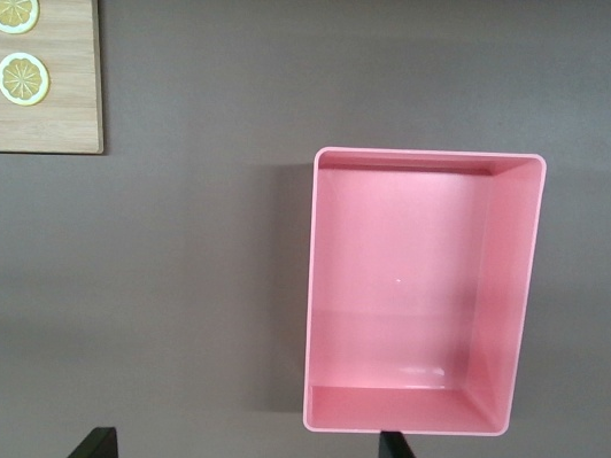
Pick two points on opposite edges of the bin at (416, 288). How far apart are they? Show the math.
True size ≈ 25.6 cm
Edge pixels: (309, 288), (527, 297)
Apparent size = √((527 - 309)² + (297 - 288)²) = 218 px
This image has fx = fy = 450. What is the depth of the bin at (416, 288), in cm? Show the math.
Depth = focal length × true size / apparent size = 450 × 25.6 / 218 = 52.8 cm
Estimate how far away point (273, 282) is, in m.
0.58
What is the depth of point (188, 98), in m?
0.54
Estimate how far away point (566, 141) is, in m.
0.55
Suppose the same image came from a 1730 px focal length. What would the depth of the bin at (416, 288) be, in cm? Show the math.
Depth = focal length × true size / apparent size = 1730 × 25.6 / 218 = 203.2 cm
